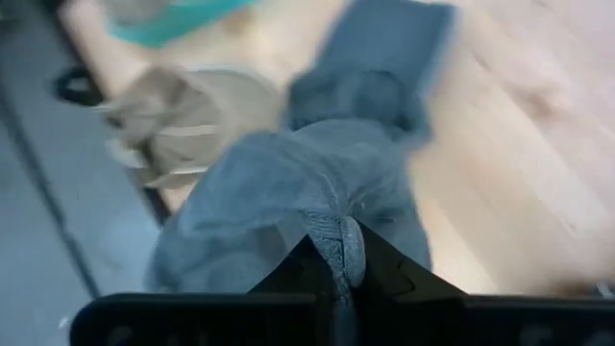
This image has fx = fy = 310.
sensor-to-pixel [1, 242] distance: 189.7 centimetres
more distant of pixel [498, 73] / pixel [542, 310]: pixel [498, 73]
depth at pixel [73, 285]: 169.9 centimetres
